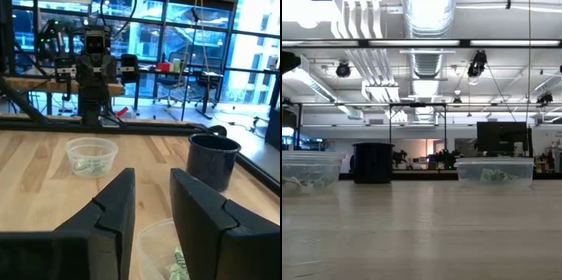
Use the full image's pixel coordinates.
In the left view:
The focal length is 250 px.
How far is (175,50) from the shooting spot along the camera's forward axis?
4.27m

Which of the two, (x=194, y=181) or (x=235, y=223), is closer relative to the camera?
(x=235, y=223)

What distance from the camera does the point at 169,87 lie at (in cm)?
430.4

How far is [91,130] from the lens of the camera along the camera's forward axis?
2.434 feet

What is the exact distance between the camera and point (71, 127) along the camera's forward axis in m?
0.73

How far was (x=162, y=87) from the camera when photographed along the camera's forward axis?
4.32m

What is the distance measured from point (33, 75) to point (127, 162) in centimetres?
140.4

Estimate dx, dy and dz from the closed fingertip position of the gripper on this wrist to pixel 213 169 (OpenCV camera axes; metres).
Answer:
(0.127, 0.036, 0.363)

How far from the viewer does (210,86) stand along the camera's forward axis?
4351 mm

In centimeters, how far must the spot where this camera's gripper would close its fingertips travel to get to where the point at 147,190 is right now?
37.2

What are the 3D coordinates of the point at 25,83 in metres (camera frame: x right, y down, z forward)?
(-0.702, -0.345, 1.527)

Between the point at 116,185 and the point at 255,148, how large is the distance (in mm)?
3704

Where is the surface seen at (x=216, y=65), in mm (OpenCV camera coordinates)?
(1335, -1298, 4452)

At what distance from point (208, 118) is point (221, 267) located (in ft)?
14.09

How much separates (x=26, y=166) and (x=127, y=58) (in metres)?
0.33

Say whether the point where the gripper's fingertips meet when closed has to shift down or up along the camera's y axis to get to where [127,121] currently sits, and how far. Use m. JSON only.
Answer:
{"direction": "up", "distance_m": 0.077}

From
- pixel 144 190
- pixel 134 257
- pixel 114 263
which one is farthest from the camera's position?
pixel 144 190

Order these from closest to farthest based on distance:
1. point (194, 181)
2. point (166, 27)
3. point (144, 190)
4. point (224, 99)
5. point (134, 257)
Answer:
point (194, 181)
point (134, 257)
point (144, 190)
point (166, 27)
point (224, 99)

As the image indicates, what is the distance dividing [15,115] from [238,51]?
4521mm

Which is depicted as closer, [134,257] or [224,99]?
[134,257]

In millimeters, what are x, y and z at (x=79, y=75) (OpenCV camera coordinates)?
(-135, -143, 562)

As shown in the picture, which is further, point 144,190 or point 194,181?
point 144,190

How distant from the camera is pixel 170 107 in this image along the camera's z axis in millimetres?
4355

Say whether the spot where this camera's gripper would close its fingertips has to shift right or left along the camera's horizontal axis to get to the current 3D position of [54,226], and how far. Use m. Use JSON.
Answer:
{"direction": "left", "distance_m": 0.128}

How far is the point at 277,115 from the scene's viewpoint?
135.91 inches

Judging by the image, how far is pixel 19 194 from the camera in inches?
16.46
